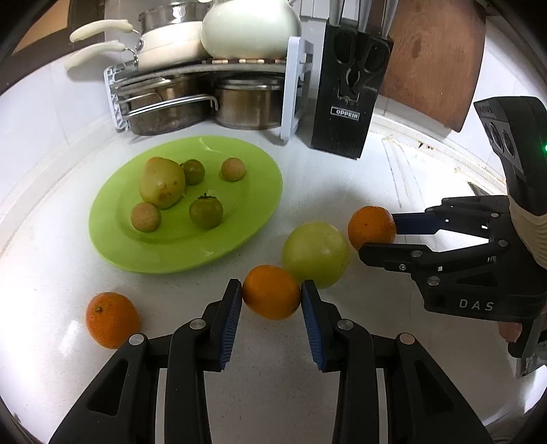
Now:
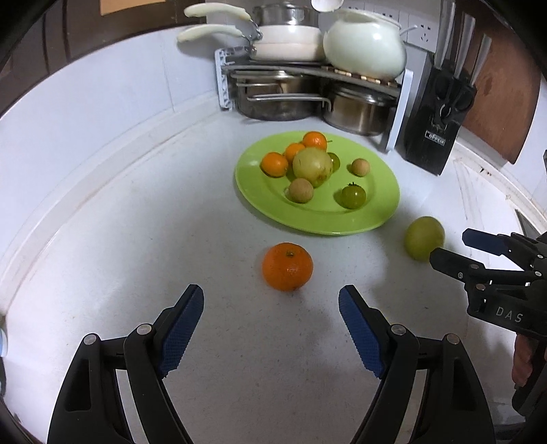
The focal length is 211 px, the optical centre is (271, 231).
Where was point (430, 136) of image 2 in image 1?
[337, 112]
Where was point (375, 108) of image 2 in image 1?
[271, 94]
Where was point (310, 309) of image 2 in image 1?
hidden
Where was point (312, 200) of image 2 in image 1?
[163, 227]
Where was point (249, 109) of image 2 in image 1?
[136, 126]
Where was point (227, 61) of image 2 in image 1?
[117, 79]
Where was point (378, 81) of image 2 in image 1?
[261, 60]
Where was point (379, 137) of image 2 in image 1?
[280, 127]
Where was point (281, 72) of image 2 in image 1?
[162, 78]
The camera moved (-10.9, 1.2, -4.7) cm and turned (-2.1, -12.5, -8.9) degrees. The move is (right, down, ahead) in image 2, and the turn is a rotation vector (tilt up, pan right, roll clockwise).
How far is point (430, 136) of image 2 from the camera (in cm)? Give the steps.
In image 1: (337, 112)
Lens distortion: too large to triangulate
Depth by eye ≈ 26.7 cm
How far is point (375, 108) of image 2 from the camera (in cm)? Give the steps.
In image 1: (271, 94)
Lens distortion: too large to triangulate
Depth by eye ≈ 32.4 cm
